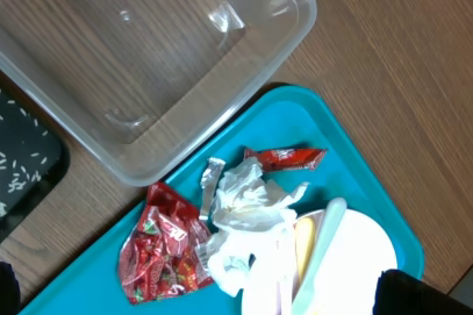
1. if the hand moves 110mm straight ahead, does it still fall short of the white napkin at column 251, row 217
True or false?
True
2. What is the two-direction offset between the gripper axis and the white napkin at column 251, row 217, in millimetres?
It's 47mm right and 126mm down in the gripper's frame.
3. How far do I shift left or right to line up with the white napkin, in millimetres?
Roughly 47mm right for the white napkin.
